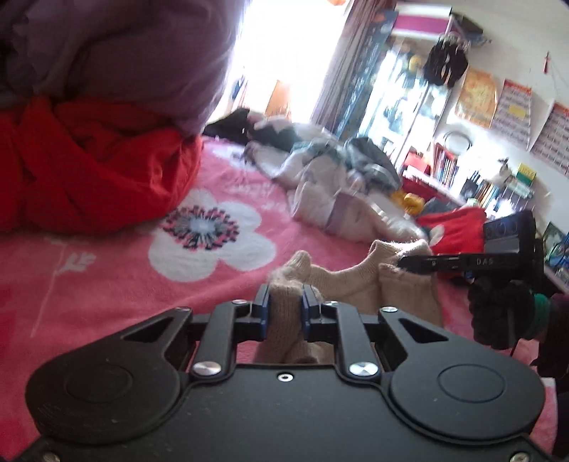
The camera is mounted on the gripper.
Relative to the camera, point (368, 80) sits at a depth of 75.3 inches.
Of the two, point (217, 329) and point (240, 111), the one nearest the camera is point (217, 329).
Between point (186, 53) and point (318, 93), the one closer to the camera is point (186, 53).
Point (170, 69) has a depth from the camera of 10.0 inches.
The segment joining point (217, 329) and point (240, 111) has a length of 42.3 inches.
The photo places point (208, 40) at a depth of 10.4 inches.
